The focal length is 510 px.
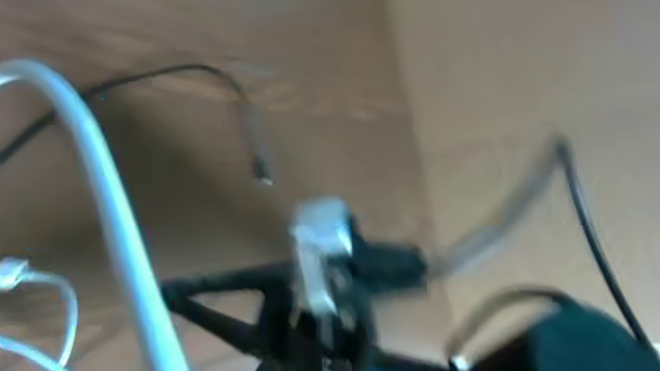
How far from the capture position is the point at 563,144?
0.887 m

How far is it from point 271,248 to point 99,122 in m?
0.229

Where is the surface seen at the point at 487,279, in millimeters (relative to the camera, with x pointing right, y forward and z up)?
(293, 959, -176)

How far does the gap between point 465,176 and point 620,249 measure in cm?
28.1

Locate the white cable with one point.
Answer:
(114,223)

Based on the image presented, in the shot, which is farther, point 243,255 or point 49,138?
point 243,255

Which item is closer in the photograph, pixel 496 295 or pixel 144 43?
pixel 144 43

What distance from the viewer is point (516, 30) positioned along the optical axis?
0.906m

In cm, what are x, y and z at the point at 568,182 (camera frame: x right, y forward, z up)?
(40.1, 87.5, 0.4)

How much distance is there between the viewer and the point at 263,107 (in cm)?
58.0

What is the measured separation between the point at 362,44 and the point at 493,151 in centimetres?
30.7

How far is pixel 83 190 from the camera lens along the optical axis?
0.363 meters

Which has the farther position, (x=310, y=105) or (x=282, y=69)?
(x=310, y=105)

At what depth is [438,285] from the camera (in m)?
0.970

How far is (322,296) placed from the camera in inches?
8.47

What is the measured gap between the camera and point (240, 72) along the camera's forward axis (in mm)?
556

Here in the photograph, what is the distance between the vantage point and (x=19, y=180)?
323mm

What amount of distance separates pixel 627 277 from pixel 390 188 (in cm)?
42.2
